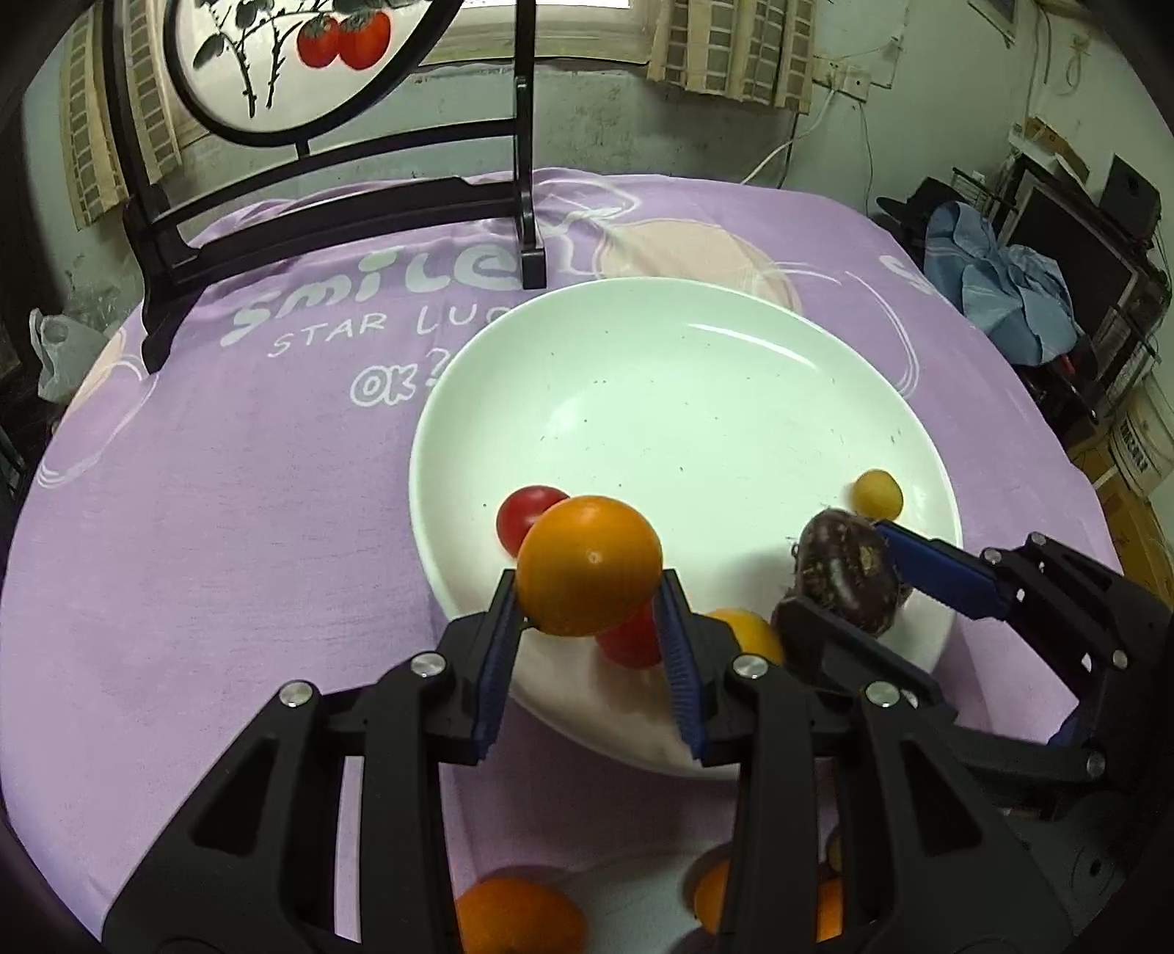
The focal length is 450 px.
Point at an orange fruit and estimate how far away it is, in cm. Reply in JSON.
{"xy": [590, 565], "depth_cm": 10.2}
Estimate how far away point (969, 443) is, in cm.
22.8
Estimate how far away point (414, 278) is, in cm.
28.6
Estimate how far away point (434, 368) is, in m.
0.23
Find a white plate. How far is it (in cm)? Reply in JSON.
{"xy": [660, 412], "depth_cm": 22.7}
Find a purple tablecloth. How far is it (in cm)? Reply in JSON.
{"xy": [221, 515], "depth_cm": 17.3}
